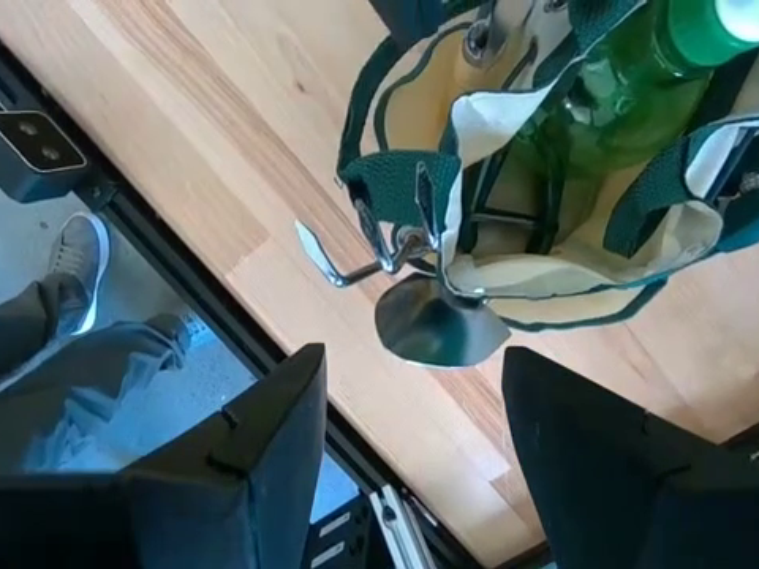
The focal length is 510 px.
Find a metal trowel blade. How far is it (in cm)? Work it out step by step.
Location: (440, 323)
Edge pixels: (419, 364), (455, 296)
Size in the image = √((455 − 419)² + (364 − 296)²) = 77 px
Real size ≈ 2.6 cm
Depth = focal length × real size / size in the image = 510 × 2.6 / 77 = 17.2 cm
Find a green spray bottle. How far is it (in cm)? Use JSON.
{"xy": [612, 95], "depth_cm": 20.5}
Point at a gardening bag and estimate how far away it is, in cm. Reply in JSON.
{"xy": [549, 293], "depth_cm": 18.7}
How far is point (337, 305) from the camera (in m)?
0.344
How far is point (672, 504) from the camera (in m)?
0.056
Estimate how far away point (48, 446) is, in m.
0.838
